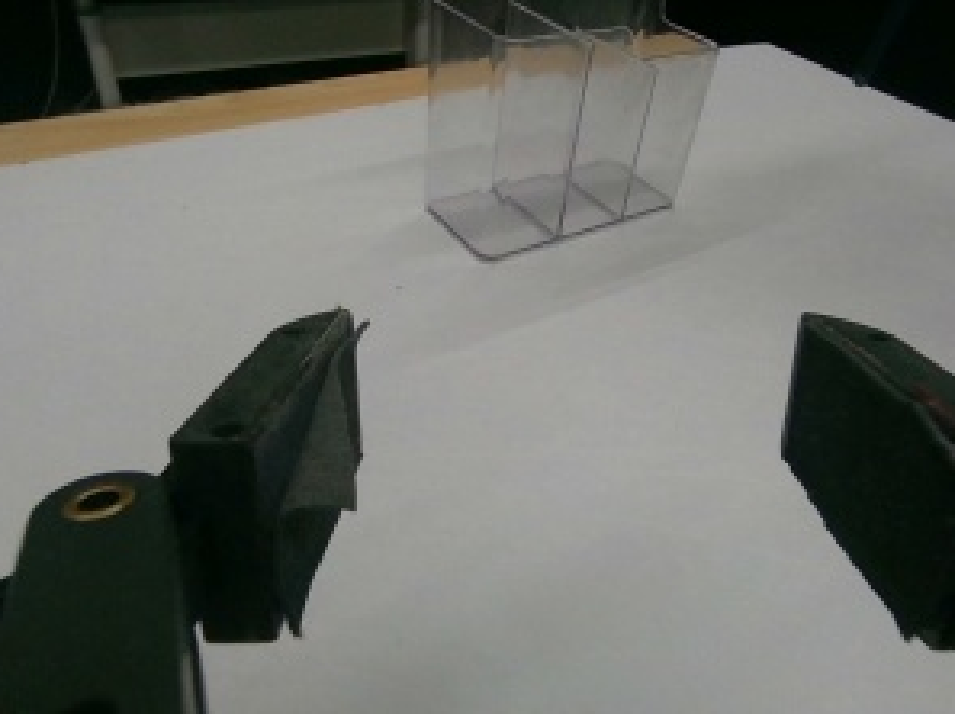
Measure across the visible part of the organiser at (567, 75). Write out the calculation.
True size ~ 13.4 cm
Edges: (429, 128), (702, 109)
Apparent size = sqrt((702 - 429)**2 + (128 - 109)**2) = 274 px
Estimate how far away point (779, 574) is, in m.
0.212
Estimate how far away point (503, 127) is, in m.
0.279
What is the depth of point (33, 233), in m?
0.305
